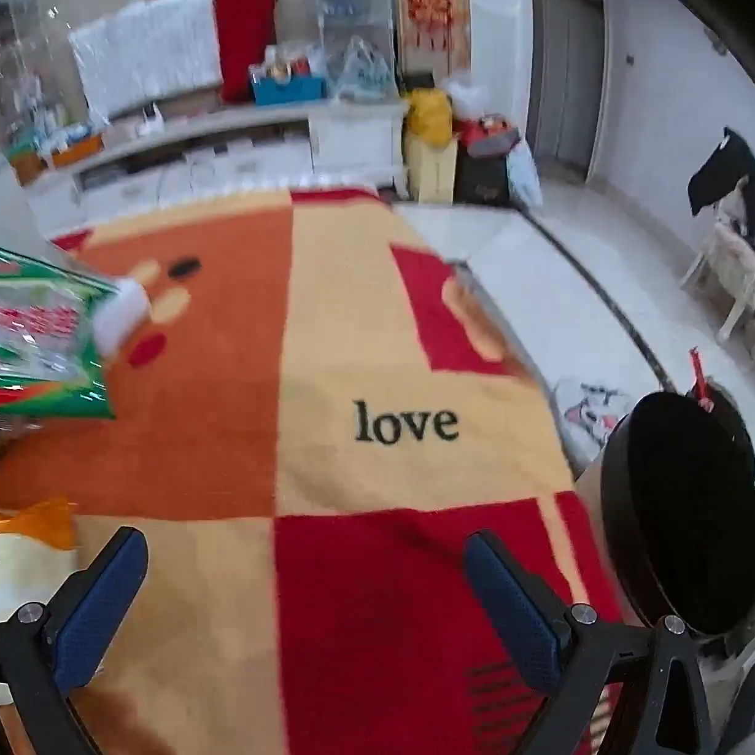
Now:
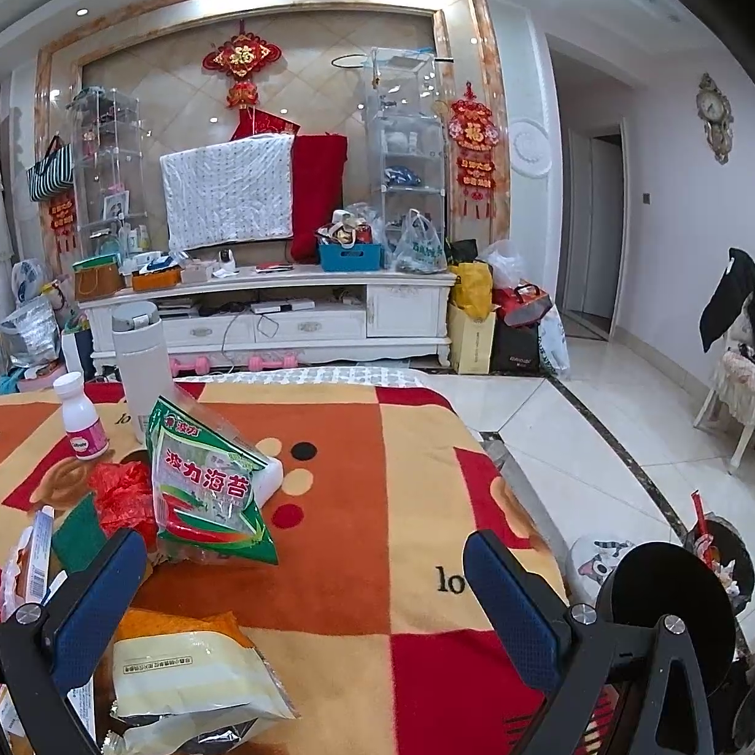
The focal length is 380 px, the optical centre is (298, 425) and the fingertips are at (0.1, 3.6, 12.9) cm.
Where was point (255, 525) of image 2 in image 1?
[89, 369]
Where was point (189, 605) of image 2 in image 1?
[25, 494]
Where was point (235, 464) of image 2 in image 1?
[68, 295]
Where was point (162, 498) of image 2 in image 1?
out of view
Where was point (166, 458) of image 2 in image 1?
out of view
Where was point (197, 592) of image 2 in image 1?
[34, 475]
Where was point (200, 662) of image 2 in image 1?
out of view
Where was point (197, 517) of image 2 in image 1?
out of view
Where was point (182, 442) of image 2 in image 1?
[1, 285]
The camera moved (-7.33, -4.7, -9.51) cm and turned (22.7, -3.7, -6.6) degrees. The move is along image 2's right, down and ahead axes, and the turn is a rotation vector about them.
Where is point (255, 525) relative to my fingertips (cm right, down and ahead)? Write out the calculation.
In image 1: (89, 369)
Lens distortion: too large to triangulate
Depth by eye ≈ 28.9 cm
Right of the camera ≈ -3.4 cm
Down from the camera ≈ 7.9 cm
From the fingertips = (right, down, depth) - fingertips = (-3.4, 7.9, 28.9) - (0.1, 3.6, 12.9) = (-3.5, 4.3, 16.0) cm
Between the fingers? no
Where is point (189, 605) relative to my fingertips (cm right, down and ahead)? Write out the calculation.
In image 1: (25, 494)
Lens distortion: too large to triangulate
Depth by eye ≈ 25.8 cm
Right of the camera ≈ -8.3 cm
Down from the camera ≈ 13.8 cm
From the fingertips = (right, down, depth) - fingertips = (-8.3, 13.8, 25.8) - (0.1, 3.6, 12.9) = (-8.4, 10.2, 12.9) cm
Between the fingers? no
